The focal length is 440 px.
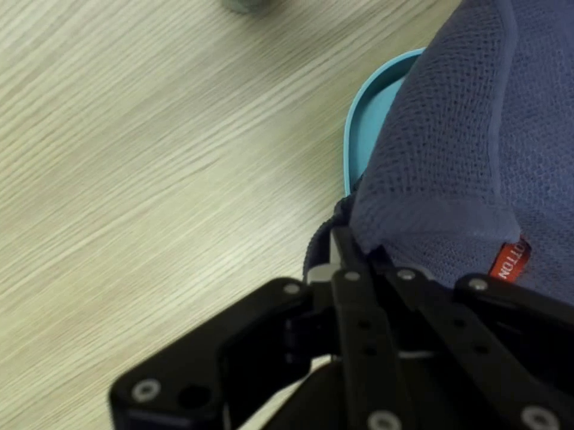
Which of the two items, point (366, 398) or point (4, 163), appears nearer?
point (366, 398)

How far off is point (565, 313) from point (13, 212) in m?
0.398

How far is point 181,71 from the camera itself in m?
0.337

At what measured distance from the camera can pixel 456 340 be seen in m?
0.091

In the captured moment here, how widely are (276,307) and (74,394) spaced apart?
402 mm

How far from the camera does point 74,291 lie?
1.279 feet

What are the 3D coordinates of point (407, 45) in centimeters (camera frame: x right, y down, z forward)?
(9.2, -13.0, 33.6)

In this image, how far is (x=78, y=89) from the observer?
33.9 cm

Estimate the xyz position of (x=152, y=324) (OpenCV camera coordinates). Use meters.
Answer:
(-0.125, 0.101, 0.402)

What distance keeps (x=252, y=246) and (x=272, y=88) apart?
0.135 m

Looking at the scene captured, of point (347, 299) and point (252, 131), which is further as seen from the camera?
point (252, 131)

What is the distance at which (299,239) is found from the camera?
38.0 centimetres

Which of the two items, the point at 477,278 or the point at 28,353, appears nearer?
the point at 477,278

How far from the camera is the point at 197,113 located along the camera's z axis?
347 mm

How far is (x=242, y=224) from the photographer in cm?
37.5

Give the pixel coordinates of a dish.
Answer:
(375, 120)

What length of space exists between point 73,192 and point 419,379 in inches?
13.64

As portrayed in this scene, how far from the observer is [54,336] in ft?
1.321
